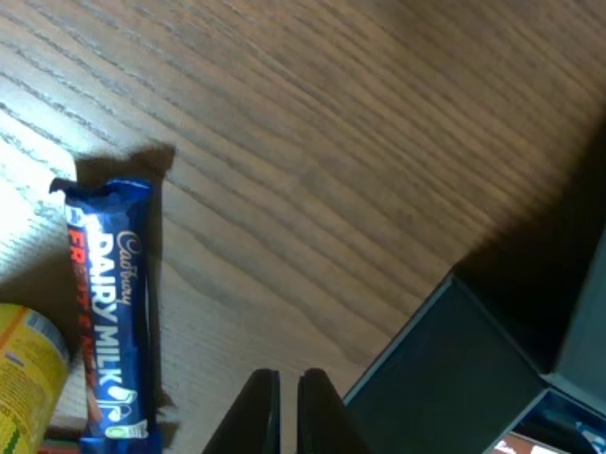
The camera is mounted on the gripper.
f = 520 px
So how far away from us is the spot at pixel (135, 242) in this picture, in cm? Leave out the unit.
20.9

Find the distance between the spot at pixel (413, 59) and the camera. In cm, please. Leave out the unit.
21.2

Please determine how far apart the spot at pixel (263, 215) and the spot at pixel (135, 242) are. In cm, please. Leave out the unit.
5.6

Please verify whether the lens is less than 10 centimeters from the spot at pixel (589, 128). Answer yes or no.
no

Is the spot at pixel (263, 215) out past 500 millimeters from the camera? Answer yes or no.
no

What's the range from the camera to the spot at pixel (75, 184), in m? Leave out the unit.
0.210

